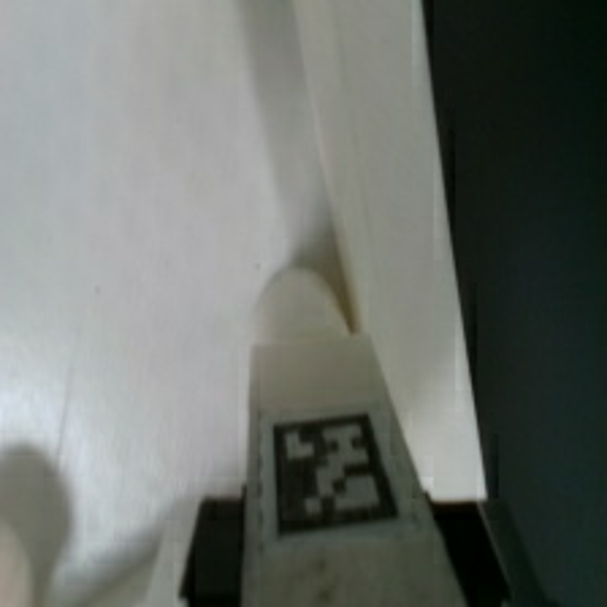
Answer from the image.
From the camera's viewpoint, is the spot at pixel (82, 510) closer in than the spot at pixel (25, 39)?
a: Yes
b: No
b
Distance of the spot at pixel (437, 82) from the lens?
a: 2.7 inches
b: 3.8 inches
c: 1.9 inches
d: 5.3 inches
d
distance from camera to the spot at pixel (261, 128)?
a: 5.1 inches
b: 8.4 inches
c: 3.1 inches
a
I'm wondering how far the spot at pixel (307, 318) is from the spot at pixel (437, 82).
a: 2.3 inches
b: 0.7 inches
c: 1.0 inches
d: 1.5 inches
a
Estimate the true distance between the spot at pixel (304, 280) and the spot at pixel (82, 510).
a: 2.3 inches
b: 3.3 inches
b
camera to the spot at pixel (307, 318) distance pls
a: 3.3 inches
b: 1.4 inches
c: 5.2 inches
d: 2.1 inches
c
How far from the camera would you say the spot at pixel (304, 280) is?
a: 5.2 inches
b: 9.6 inches
a
